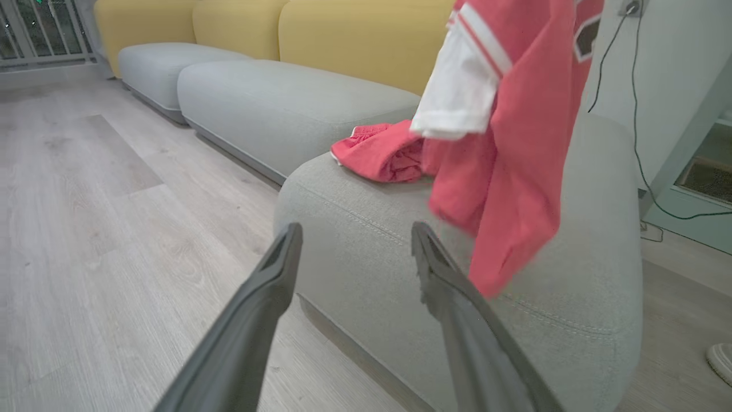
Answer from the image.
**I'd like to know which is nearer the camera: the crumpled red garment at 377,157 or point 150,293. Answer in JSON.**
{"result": "crumpled red garment at 377,157"}

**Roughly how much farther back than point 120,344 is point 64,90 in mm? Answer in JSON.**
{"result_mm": 1689}

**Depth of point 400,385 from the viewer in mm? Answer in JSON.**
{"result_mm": 539}

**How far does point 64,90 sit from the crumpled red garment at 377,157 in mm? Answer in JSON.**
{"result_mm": 3268}

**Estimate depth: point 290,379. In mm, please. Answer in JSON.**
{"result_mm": 535}

